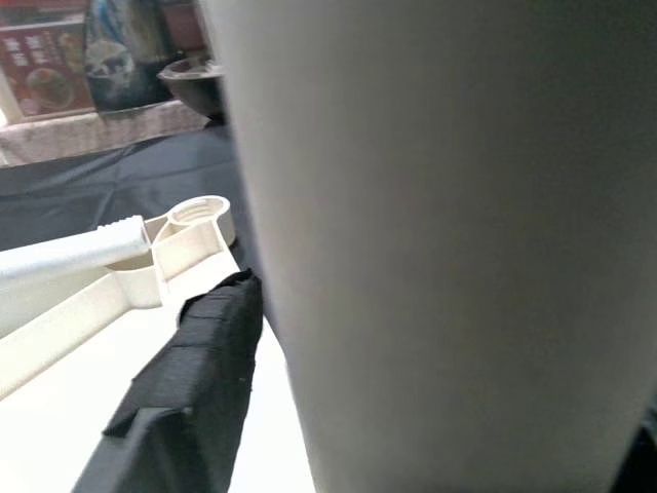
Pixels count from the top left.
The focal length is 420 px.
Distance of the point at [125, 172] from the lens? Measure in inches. 20.8 in
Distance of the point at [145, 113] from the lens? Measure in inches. 36.9 in
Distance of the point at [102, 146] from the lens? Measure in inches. 37.3 in
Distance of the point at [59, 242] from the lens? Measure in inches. 10.9 in
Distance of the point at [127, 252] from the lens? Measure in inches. 11.0 in
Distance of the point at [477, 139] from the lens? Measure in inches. 1.7 in
